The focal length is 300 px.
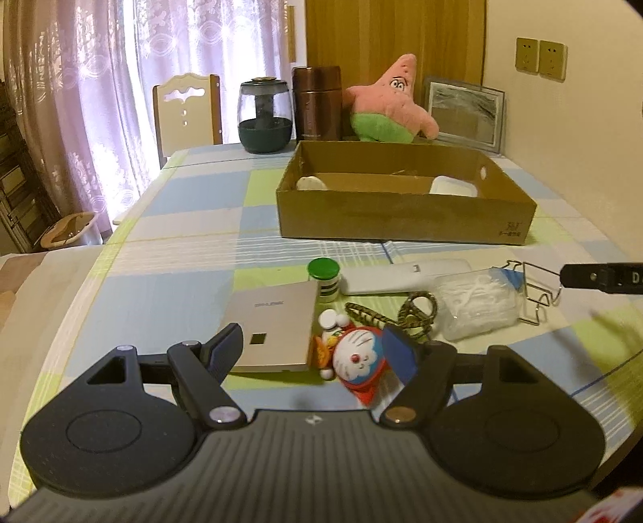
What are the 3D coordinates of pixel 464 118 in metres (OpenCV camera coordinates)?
(0.386, -0.348, 0.636)

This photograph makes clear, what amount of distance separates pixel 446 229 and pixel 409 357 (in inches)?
10.85

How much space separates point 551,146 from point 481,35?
0.382m

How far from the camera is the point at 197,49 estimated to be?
1.137m

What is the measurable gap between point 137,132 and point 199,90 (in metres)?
0.515

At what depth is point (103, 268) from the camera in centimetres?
32.3

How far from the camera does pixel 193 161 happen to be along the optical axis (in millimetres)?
617

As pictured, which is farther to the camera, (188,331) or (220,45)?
(220,45)

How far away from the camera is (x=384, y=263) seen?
0.332 metres

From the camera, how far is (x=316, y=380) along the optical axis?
0.708 ft

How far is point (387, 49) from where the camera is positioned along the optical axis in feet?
1.951

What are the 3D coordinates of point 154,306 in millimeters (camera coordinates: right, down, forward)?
(-163, 52, 276)

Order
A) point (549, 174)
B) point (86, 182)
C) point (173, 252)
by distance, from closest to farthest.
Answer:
1. point (173, 252)
2. point (549, 174)
3. point (86, 182)

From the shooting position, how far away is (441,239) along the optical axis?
1.147 feet

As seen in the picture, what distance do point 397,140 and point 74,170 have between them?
1834 mm

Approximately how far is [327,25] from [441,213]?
548mm

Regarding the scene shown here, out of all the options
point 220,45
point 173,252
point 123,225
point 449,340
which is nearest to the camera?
point 449,340

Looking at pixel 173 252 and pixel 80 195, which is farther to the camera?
pixel 80 195

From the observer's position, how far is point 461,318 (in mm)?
230

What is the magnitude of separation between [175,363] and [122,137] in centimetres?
173.0

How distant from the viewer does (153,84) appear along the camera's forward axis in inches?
47.14

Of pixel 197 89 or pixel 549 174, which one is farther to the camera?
pixel 197 89

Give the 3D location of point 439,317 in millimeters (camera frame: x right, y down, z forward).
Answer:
(111, 54, 244)
